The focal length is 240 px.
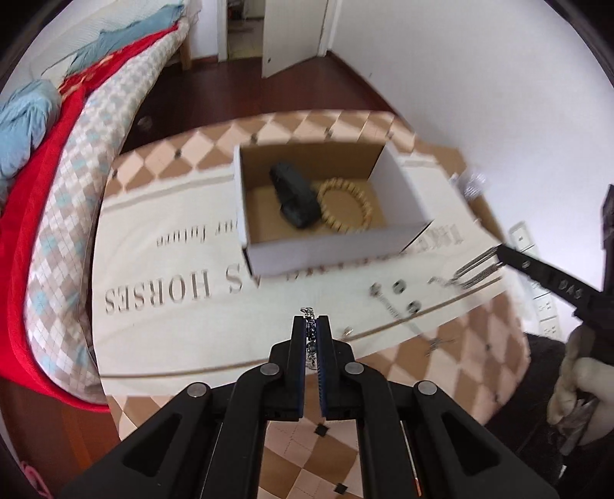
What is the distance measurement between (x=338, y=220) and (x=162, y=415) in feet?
0.86

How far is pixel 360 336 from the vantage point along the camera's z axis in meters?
0.23

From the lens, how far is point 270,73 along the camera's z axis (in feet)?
3.98

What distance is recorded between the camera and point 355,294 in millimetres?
247

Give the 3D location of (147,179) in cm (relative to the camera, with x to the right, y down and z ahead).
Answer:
(-23.8, -11.9, 27.2)

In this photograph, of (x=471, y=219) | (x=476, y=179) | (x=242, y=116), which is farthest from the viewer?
(x=242, y=116)

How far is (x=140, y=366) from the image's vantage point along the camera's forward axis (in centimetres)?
18.3

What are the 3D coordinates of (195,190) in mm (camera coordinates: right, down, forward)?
(-148, -92, 273)

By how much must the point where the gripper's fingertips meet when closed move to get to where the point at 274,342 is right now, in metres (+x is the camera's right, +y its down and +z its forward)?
(-0.033, 0.045, 0.087)

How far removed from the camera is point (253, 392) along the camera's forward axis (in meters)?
0.06

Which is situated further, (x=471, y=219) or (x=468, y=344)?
(x=471, y=219)

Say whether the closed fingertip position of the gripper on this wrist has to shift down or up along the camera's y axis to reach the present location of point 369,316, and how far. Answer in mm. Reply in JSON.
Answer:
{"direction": "down", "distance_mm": 24}

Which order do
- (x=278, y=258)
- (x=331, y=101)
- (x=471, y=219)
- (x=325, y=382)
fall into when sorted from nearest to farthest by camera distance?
(x=325, y=382) < (x=278, y=258) < (x=471, y=219) < (x=331, y=101)

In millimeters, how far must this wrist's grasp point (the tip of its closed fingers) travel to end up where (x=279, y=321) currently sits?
104

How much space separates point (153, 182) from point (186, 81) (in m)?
1.63

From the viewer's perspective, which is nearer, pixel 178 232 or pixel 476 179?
pixel 178 232

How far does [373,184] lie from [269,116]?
0.713 feet

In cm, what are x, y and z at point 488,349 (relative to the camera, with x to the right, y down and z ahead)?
(24.9, 12.3, 23.9)

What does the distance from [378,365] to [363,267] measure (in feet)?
0.36

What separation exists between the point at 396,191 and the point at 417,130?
105.5 centimetres

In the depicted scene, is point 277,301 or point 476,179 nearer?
point 277,301

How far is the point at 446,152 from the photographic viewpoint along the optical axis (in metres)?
0.73

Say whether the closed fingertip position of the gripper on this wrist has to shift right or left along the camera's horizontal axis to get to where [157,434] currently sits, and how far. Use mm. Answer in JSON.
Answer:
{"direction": "left", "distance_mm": 40}

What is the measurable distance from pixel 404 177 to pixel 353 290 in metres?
0.14

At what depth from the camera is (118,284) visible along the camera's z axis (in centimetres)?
21.1

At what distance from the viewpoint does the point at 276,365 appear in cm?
7.5

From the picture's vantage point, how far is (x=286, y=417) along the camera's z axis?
2.36 inches
